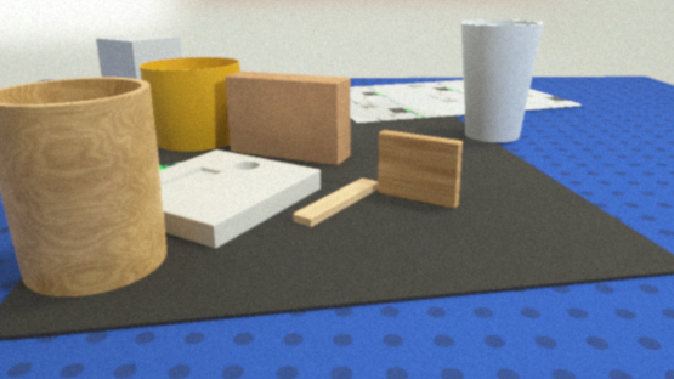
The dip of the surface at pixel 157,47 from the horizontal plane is 90°.
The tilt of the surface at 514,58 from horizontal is 84°.
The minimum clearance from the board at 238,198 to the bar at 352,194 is 18 mm.
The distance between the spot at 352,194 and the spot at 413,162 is 49 mm.
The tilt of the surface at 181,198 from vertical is 90°.
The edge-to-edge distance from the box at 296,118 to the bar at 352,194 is 51 mm.
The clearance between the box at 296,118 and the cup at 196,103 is 9 mm.
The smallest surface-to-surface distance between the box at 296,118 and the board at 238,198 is 40 mm.
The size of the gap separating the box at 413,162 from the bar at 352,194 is 4 mm.
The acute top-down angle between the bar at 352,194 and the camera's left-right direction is 54°.
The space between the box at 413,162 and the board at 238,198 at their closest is 45 mm.
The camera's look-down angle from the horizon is 21°.
